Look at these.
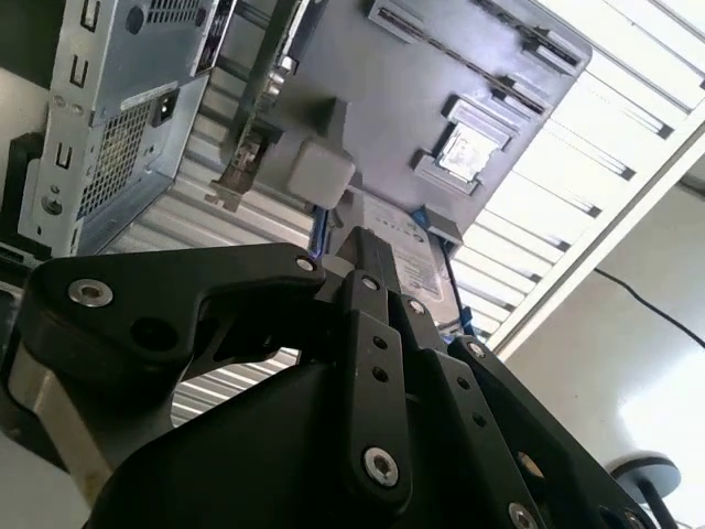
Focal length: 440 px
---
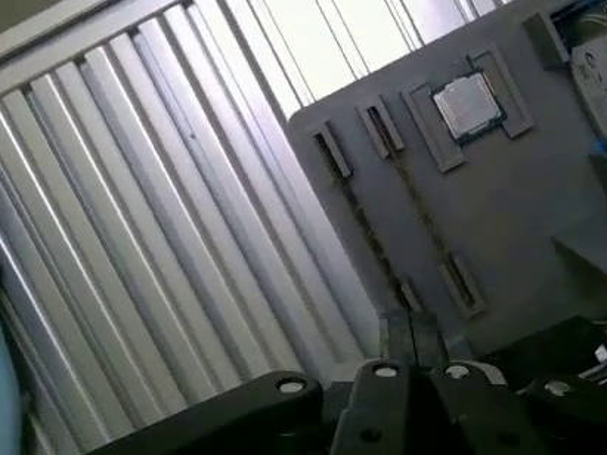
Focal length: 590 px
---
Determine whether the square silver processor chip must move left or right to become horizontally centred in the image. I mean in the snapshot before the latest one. left
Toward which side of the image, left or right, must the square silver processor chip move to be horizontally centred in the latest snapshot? left
